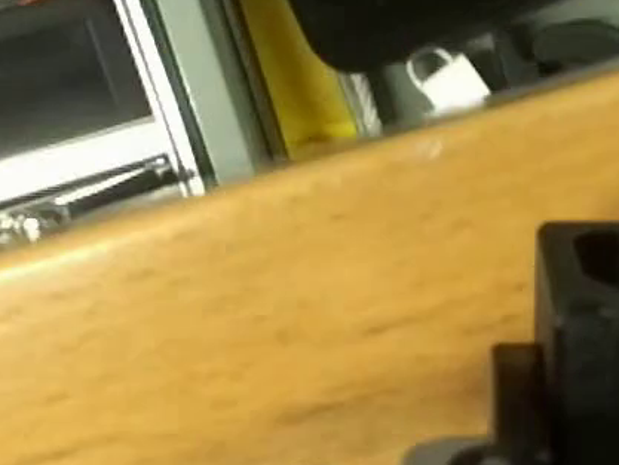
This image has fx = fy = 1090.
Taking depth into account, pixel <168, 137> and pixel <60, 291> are 10.9cm apart.
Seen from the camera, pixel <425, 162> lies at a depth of 20.2cm.
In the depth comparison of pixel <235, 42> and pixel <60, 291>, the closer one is pixel <60, 291>.
